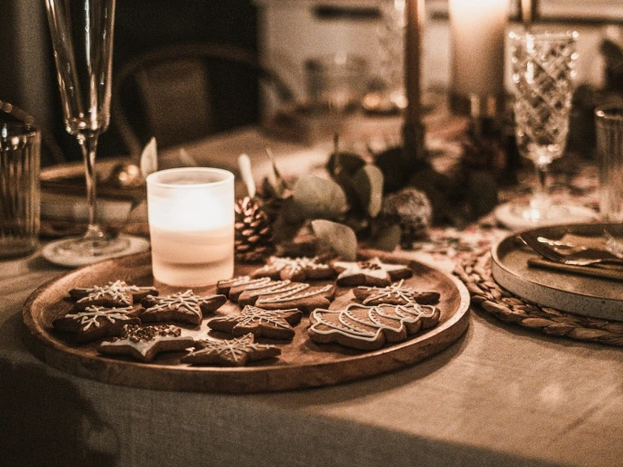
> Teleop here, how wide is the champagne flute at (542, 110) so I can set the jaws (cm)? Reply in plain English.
I'd estimate 5.4 centimetres.
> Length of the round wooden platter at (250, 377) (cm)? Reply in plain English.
That's around 30.1 centimetres.
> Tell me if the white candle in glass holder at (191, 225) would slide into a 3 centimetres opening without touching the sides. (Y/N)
N
